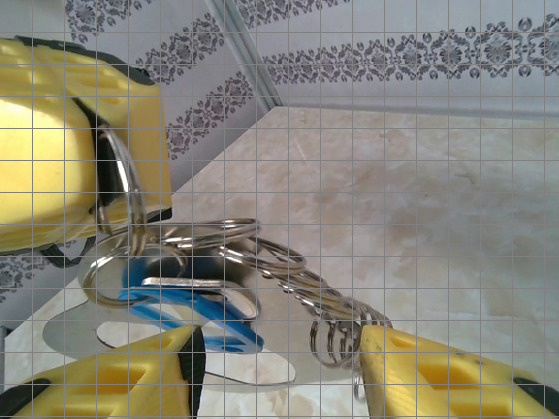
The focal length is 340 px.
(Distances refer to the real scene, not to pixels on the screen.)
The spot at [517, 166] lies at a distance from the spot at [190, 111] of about 61.5 cm.
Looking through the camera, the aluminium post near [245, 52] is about 77.3 cm away.
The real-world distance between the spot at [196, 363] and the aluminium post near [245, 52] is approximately 79.5 cm.
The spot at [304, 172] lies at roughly 55.4 cm from the camera.
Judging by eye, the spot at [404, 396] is 6.2 cm from the camera.
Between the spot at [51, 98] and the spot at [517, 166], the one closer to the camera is the spot at [51, 98].
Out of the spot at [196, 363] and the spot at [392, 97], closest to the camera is the spot at [196, 363].
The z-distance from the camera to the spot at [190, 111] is 74.9 cm.
